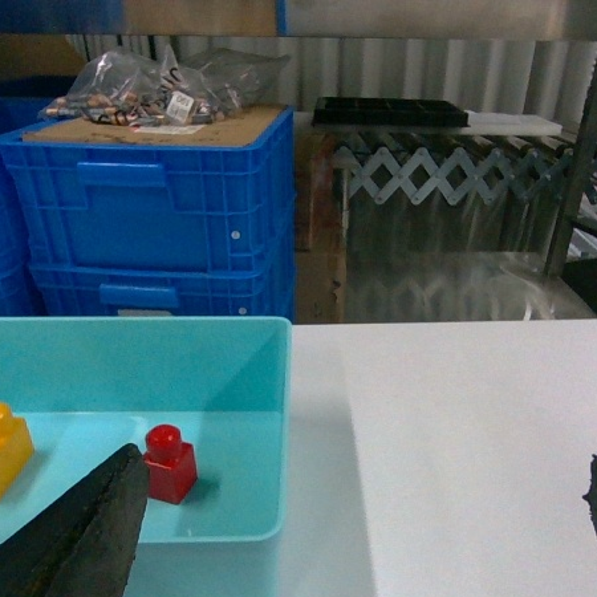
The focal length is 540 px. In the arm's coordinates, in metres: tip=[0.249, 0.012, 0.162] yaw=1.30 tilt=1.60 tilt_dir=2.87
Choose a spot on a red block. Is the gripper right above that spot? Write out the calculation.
Red block: at (169, 462)
Spot straight below the gripper: below the image
Offset right in the image: about -0.117 m
Offset up in the image: about 0.221 m
Image right, in the arm's axes = (cos(yaw), sin(yaw)) = (cos(1.30), sin(1.30)) = (0.267, 0.964)
Image up, in the arm's axes = (-sin(yaw), cos(yaw)) = (-0.964, 0.267)
Move = offset right * image right + offset up * image up = -0.117 * (0.267, 0.964) + 0.221 * (-0.964, 0.267) = (-0.244, -0.054) m
Goal = tip + move = (0.249, 0.012) + (-0.244, -0.054) = (0.005, -0.042) m
Length of the move = sqrt((-0.244)^2 + (-0.054)^2) = 0.250 m
Lined up (within 0.02 m)? 0.250 >= 0.02, so no
